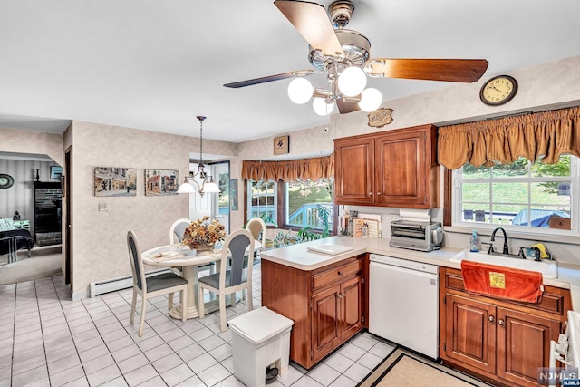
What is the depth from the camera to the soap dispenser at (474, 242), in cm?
254.2
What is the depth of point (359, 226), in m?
3.361
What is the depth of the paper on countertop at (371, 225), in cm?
329.1
